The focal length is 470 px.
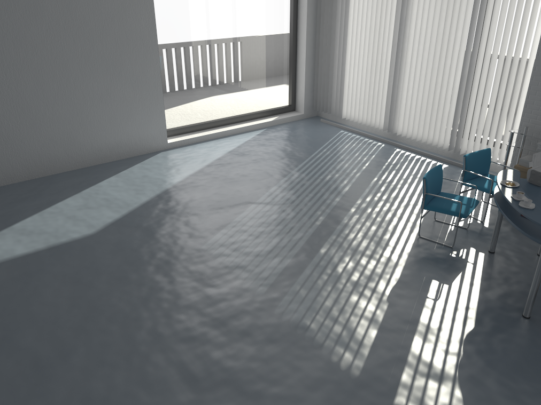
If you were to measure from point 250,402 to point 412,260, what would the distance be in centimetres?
239

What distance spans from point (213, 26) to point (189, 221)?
13.1 ft

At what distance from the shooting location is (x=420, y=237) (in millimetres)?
5267

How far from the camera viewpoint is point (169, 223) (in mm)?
5568

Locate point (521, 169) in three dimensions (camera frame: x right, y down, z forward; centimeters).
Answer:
(318, -42, 601)

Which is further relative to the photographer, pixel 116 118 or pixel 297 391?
pixel 116 118

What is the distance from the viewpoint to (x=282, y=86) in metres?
9.37

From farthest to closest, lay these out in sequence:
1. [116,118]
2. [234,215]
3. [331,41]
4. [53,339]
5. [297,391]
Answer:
[331,41] > [116,118] > [234,215] > [53,339] > [297,391]

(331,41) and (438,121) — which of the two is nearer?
(438,121)

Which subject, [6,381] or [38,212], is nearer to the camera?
[6,381]

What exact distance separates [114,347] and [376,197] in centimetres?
381

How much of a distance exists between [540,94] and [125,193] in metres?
5.51

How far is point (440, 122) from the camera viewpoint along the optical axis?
7.46m

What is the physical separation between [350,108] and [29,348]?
683 centimetres

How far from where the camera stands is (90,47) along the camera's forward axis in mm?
6641

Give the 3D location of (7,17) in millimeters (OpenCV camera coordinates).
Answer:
(-3285, -2319, 5924)

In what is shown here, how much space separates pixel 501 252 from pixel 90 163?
226 inches

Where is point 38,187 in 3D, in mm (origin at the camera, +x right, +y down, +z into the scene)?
(-3188, -206, 6517)

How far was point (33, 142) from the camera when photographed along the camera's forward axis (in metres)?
6.62

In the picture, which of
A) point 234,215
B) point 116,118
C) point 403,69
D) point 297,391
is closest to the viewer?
point 297,391

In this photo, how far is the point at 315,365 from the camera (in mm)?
3557

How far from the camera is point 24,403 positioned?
3.25 metres

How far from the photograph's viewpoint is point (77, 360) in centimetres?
360
